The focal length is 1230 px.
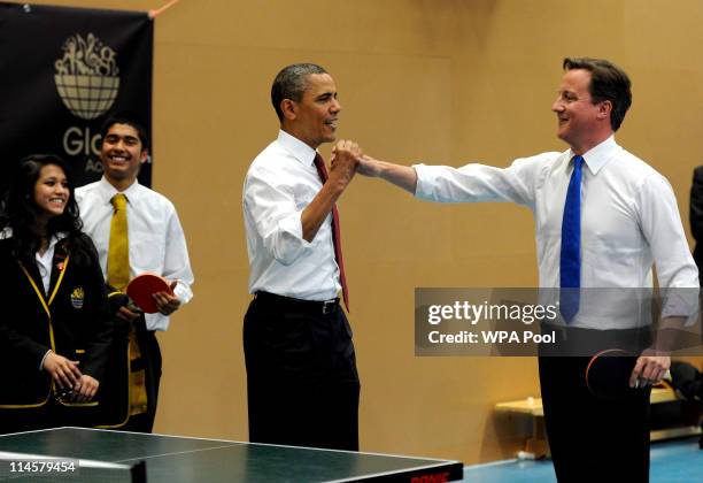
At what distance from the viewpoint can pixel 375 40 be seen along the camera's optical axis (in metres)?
7.59

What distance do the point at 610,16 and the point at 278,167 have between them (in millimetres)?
4776

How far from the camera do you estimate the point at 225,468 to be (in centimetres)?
349

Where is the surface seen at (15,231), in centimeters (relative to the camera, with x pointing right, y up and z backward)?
(-145, 4, -530)

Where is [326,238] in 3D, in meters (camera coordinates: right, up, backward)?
(-0.10, 0.01, -4.91)

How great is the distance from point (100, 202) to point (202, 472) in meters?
2.73

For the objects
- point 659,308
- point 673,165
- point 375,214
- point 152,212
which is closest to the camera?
point 659,308

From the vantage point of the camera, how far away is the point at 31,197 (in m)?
5.36

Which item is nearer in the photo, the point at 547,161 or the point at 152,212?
the point at 547,161

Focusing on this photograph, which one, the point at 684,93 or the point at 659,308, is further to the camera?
the point at 684,93

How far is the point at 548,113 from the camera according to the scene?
335 inches

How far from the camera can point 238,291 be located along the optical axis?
7023mm

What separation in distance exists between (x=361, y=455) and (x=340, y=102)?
13.2 ft

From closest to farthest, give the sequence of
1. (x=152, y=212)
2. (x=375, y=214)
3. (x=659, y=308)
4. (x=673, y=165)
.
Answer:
(x=659, y=308), (x=152, y=212), (x=375, y=214), (x=673, y=165)

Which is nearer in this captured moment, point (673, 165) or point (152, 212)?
point (152, 212)

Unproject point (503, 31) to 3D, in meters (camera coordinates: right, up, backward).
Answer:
(1.02, 1.40, -8.22)

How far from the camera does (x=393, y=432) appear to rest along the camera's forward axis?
781 centimetres

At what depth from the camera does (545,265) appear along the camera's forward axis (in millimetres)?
4785

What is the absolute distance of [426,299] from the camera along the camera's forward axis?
790cm

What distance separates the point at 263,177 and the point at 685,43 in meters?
5.66

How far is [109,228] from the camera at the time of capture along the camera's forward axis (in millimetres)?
5852

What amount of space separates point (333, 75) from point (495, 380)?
8.08 ft

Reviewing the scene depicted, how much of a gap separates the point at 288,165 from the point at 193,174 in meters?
2.03
